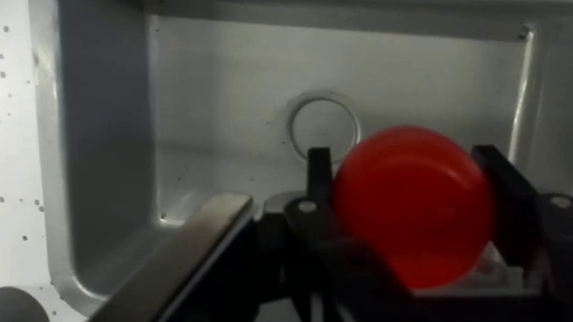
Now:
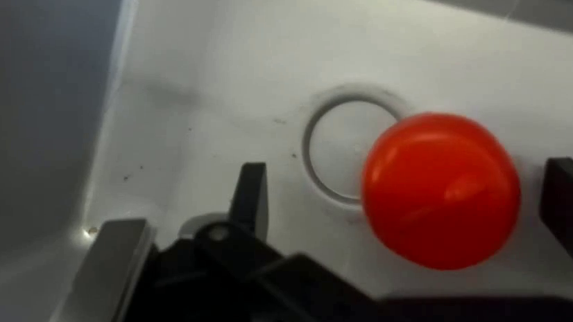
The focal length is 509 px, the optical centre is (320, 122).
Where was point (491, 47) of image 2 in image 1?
[389, 53]
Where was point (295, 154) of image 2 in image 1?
[284, 141]
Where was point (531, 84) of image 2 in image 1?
[418, 71]
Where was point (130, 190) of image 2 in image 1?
[184, 186]
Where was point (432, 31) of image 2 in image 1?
[352, 49]
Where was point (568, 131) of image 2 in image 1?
[445, 95]
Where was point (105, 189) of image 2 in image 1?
[167, 188]
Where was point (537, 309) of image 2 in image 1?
on the gripper
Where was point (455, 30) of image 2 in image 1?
[365, 46]
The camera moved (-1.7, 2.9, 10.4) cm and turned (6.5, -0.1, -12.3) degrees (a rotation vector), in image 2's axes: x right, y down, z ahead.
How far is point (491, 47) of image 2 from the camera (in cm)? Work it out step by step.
Same point in image 1: (389, 53)
Lens distortion: small
Without the rotation = (389, 53) rotated by (-6.5, 0.1, 12.3) degrees = (396, 127)
Parallax in x = 396 - 491 = -95 px
Pixels from centre = 396 - 320 = 76 px
Depth = (focal length · move right - pixels from centre · move ahead) / parallax = (509 · (-1.7) - 76 · 10.4) / (-95) = (-865.3 - 790.4) / (-95) = -1655.7 / (-95) = 17.4 cm
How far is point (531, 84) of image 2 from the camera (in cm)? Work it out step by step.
Same point in image 1: (418, 71)
Lens distortion: small
Without the rotation = (418, 71) rotated by (-6.5, 0.1, 12.3) degrees = (421, 151)
Parallax in x = 421 - 531 = -110 px
Pixels from centre = 421 - 320 = 101 px
Depth = (focal length · move right - pixels from centre · move ahead) / parallax = (509 · (-1.7) - 101 · 10.4) / (-110) = (-865.3 - 1050.4) / (-110) = -1915.7 / (-110) = 17.4 cm
